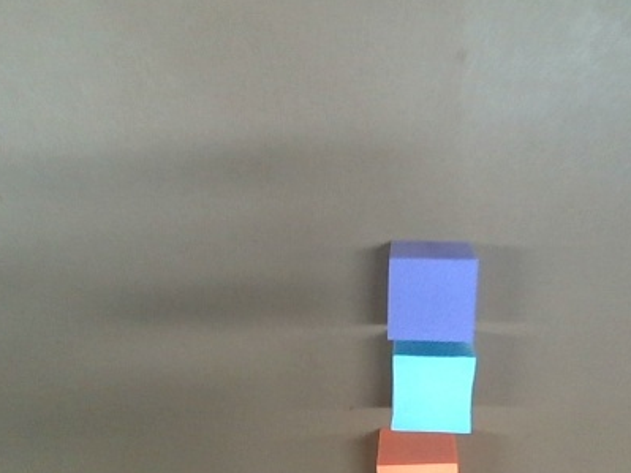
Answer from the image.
The spot at (x=366, y=149) — depth (centimetres)? Reply in plain English.
Estimated at 45.5 cm.
The spot at (x=601, y=472) and the spot at (x=366, y=149): distance (centimetres)? Reply in plain English.
~33.4 cm
Looking at this photo, what's the depth of the spot at (x=578, y=86) (centimetres)? Reply in plain English.
I'd estimate 42.4 cm.
How much distance separates the camera from the spot at (x=601, y=472) (centimetres)? Reply in plain English.
It's 48.5 cm away.
depth from camera for the spot at (x=380, y=125)
Answer in centimetres. Reply in plain English.
It's about 45.0 cm away.
